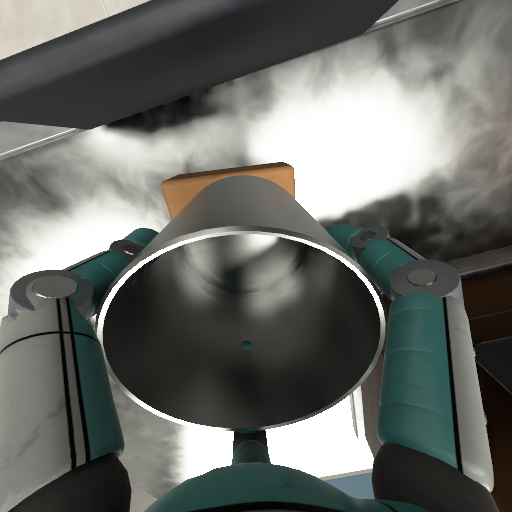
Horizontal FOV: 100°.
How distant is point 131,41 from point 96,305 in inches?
6.20

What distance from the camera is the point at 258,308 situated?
186 millimetres

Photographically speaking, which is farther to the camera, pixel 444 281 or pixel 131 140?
pixel 131 140

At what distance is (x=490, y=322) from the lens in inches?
10.73

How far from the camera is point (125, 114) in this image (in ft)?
0.82

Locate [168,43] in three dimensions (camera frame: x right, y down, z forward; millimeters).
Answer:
(-56, -135, 136)

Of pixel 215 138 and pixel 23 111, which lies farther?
pixel 215 138

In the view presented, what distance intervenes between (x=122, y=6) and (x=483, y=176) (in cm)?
133.2

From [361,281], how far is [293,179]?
203 mm

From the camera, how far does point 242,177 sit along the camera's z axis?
150 mm

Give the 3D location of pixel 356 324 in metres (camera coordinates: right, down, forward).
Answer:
(0.048, 0.033, 0.101)

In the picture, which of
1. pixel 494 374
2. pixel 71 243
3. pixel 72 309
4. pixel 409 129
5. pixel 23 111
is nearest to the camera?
pixel 72 309

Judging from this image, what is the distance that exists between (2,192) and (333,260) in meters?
0.46

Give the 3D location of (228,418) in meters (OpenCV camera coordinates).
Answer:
(-0.014, 0.084, 0.111)

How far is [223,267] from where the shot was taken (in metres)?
0.19

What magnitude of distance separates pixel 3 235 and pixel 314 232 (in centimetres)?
50.0

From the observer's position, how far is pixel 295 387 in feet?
0.39

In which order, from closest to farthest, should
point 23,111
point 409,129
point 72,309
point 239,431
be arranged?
point 72,309, point 239,431, point 23,111, point 409,129

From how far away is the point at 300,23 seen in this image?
0.17 m

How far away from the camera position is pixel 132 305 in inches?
3.84

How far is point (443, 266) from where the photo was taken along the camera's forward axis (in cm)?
6.5

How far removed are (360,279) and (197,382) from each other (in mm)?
104

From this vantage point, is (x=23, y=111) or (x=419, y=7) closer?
(x=23, y=111)
